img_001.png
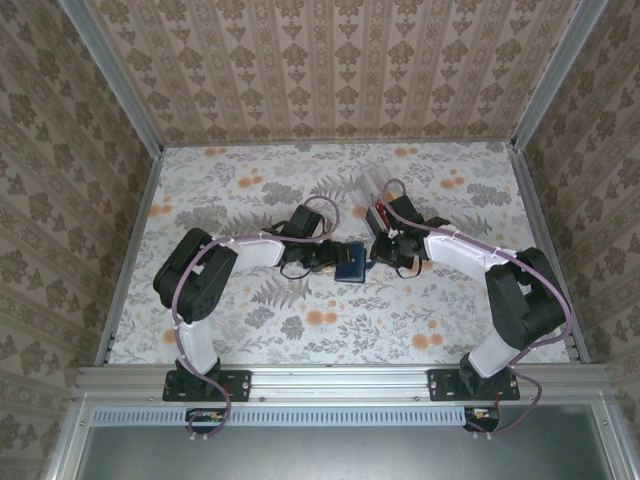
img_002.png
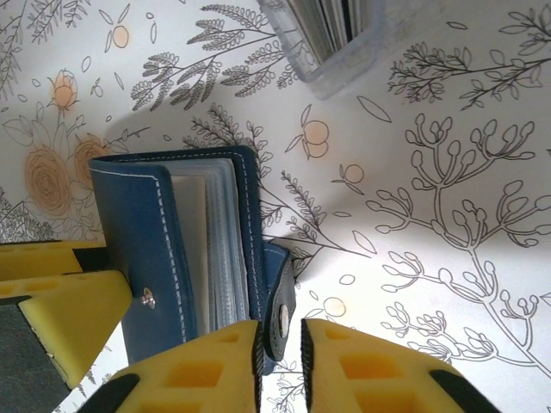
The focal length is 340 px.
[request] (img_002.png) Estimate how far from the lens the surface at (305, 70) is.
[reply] roughly 11.9 centimeters
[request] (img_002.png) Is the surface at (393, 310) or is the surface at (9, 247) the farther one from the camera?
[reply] the surface at (9, 247)
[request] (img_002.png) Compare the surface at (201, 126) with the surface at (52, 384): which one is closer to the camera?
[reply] the surface at (52, 384)
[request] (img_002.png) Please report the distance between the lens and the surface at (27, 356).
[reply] roughly 10.6 centimeters
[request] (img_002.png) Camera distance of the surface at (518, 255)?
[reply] roughly 10.6 centimeters
